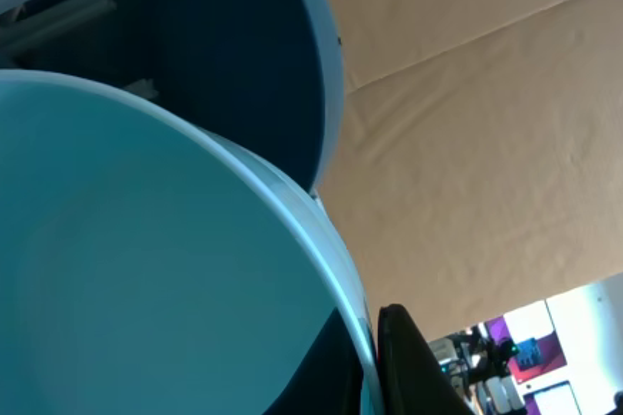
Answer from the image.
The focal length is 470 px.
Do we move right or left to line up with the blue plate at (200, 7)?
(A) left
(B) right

A

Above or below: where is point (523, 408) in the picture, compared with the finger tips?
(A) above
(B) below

B

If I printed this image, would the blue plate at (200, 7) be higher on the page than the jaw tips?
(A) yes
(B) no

A

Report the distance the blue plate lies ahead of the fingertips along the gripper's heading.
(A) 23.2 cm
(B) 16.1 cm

B

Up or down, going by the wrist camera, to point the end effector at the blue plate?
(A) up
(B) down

A

